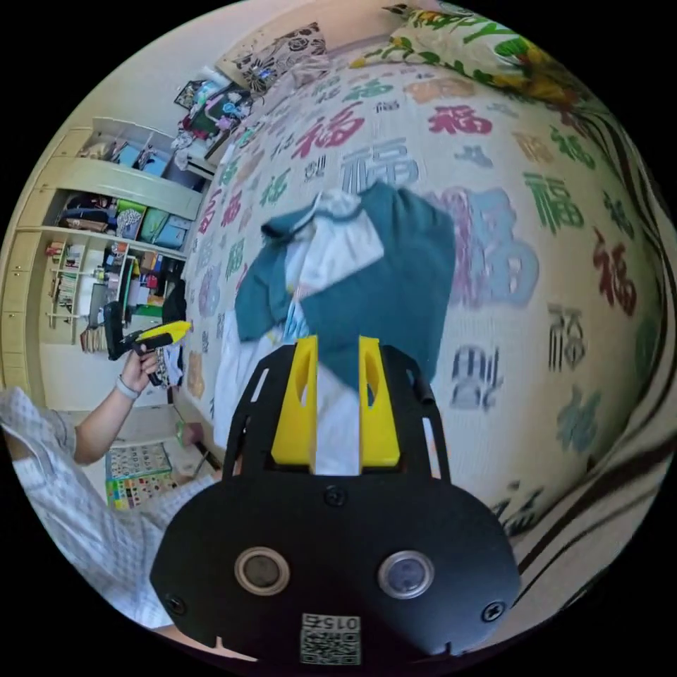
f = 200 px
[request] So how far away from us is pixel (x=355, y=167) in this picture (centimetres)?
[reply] Looks like 26.8 centimetres.
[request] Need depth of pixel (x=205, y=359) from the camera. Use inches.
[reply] That's 21.0 inches.
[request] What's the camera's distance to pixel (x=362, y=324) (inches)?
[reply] About 10.1 inches from the camera.
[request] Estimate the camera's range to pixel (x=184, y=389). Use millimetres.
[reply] Somewhere near 658 millimetres.
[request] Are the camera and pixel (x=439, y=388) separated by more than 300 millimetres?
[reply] no
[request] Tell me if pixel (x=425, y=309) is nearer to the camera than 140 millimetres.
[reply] no
